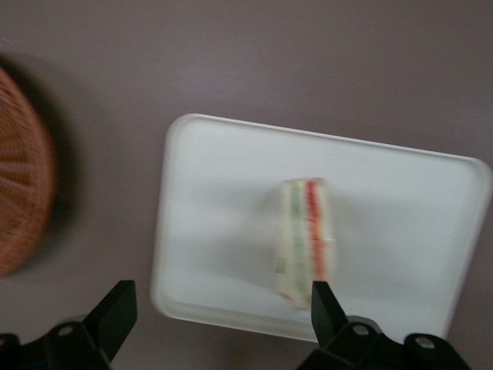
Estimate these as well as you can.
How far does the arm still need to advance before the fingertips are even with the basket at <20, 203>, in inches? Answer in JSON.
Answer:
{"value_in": 8.4}
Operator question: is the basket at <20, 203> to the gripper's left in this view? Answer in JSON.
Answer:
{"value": true}
